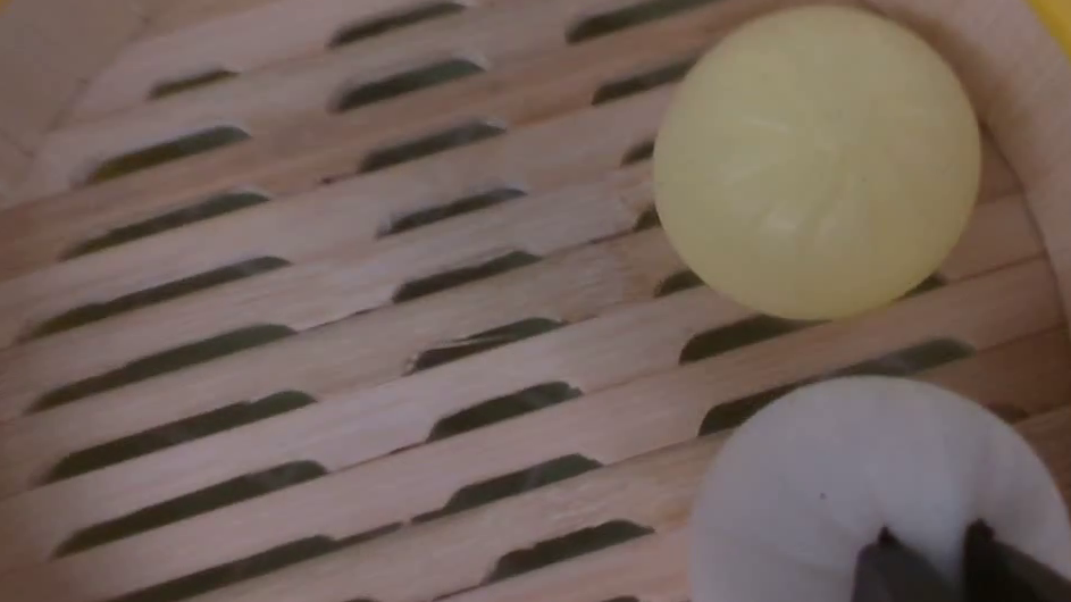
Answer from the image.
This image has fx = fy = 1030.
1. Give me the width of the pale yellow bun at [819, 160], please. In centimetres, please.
To grasp the pale yellow bun at [819, 160], the gripper must open about 6cm.
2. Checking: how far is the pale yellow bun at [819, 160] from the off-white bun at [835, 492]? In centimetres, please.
Taking depth into account, the pale yellow bun at [819, 160] and the off-white bun at [835, 492] are 7cm apart.
